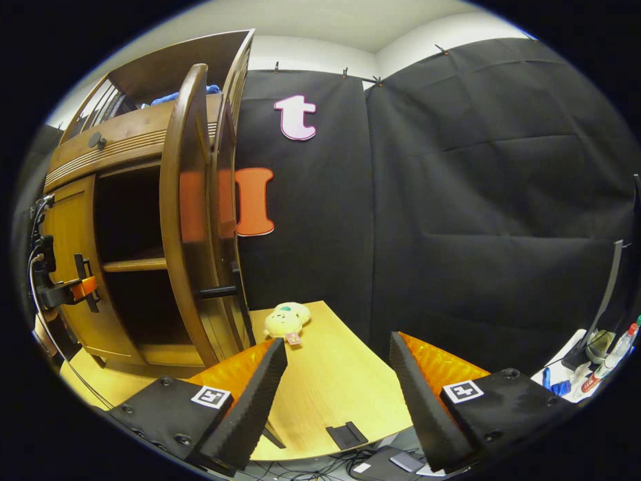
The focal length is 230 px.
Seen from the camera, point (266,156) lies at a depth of 93.5 centimeters.
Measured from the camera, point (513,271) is 49.2 centimeters away.
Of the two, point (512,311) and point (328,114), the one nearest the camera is point (512,311).
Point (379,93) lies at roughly 98.6 centimeters from the camera.
